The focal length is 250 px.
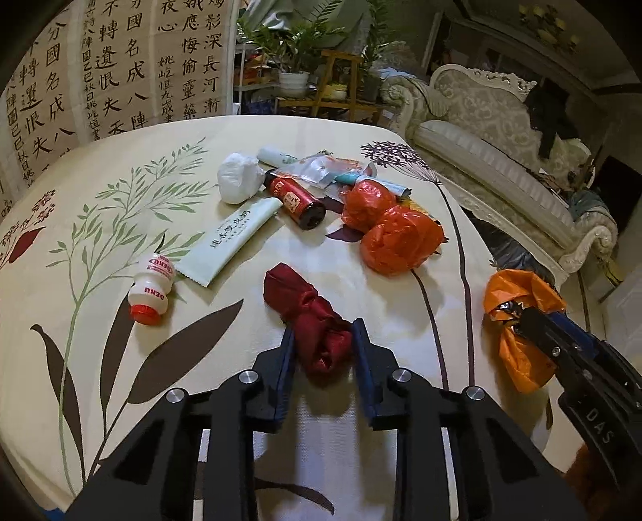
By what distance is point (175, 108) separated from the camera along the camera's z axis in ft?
2.175

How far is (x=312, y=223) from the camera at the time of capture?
0.188m

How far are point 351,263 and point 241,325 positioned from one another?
0.086 m

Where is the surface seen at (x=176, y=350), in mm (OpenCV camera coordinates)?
(-82, 45, 114)

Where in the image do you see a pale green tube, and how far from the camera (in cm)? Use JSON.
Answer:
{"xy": [232, 236], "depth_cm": 15.8}

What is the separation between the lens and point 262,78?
103.2 cm

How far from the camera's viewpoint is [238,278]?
15.1cm

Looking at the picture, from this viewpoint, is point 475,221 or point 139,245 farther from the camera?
point 475,221

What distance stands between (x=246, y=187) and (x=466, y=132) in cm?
174.0

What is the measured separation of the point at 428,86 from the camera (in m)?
1.334

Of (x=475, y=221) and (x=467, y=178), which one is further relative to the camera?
(x=467, y=178)

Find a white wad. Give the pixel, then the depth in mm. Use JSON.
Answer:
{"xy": [236, 178], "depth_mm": 176}

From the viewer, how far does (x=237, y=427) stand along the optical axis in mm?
54

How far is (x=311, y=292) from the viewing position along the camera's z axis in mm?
127

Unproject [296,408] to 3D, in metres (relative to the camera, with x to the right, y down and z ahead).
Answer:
(-0.014, 0.069, 0.108)

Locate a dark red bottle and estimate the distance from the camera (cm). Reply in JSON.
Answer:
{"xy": [297, 198], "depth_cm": 18.0}

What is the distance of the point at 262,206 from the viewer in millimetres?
179

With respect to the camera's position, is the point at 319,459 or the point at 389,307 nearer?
the point at 319,459

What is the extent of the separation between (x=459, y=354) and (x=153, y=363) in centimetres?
18.7

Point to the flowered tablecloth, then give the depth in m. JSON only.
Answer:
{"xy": [120, 200], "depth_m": 0.183}

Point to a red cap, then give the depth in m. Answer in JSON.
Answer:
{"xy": [146, 314], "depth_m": 0.108}

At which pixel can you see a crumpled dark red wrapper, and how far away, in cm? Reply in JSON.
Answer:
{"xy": [308, 313], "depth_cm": 11.9}

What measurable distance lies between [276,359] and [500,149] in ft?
7.102
